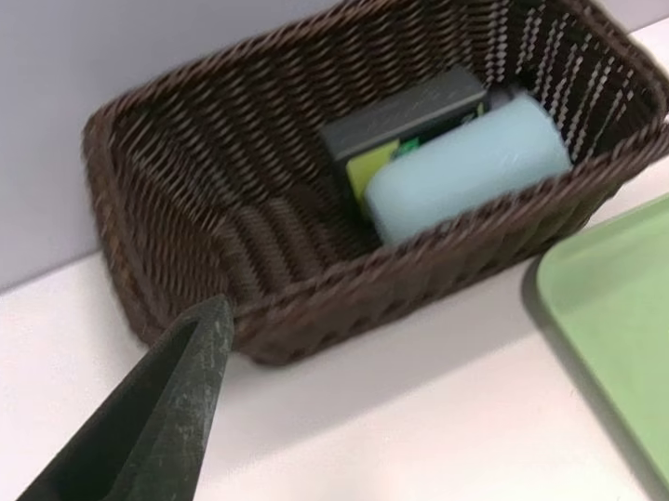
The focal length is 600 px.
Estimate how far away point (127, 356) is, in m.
0.40
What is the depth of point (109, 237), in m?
0.30
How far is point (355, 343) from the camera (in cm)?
37.3
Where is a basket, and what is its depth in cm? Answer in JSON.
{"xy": [216, 201], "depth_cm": 41.9}
